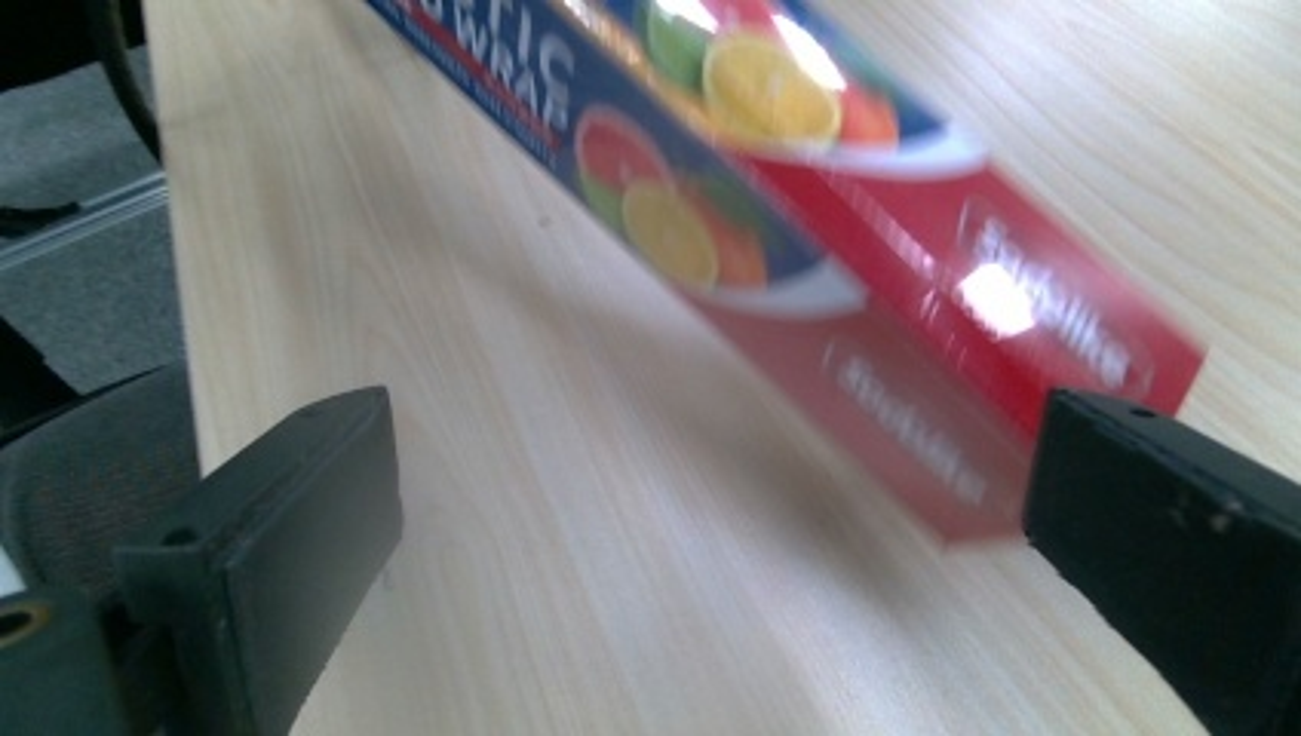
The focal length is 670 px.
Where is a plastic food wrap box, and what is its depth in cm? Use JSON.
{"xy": [814, 207], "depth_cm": 14.5}
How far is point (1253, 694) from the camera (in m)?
0.064
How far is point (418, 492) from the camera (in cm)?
22.6
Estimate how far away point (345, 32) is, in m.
0.362
